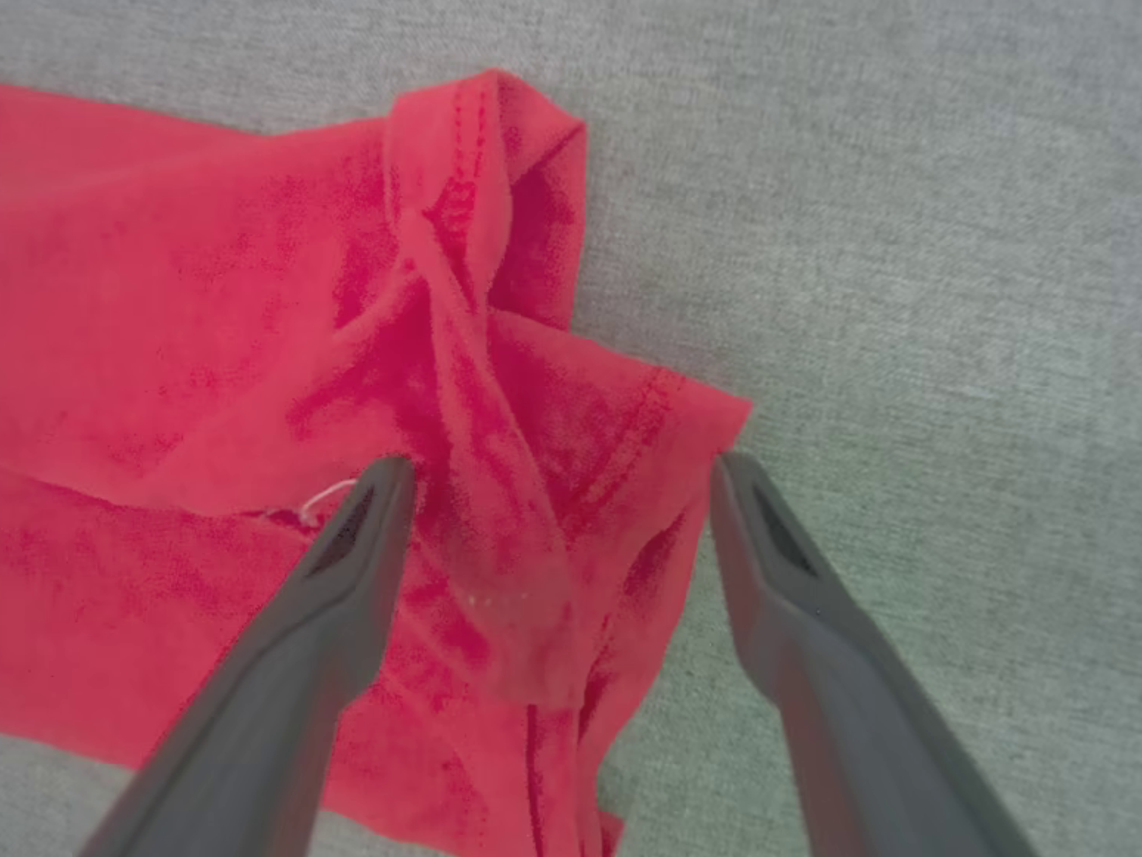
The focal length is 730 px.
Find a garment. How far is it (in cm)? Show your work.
Pixel: (22, 334)
Opposite edges: (34, 737), (202, 125)
Size in the image = √((202 − 34)² + (737 − 125)²) = 635 px
Actual size ≈ 13.8 cm
Depth = focal length × actual size ÷ size in the image = 730 × 13.8 ÷ 635 = 15.9 cm
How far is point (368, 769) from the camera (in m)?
0.140
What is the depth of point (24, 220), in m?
0.146
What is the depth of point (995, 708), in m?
0.133
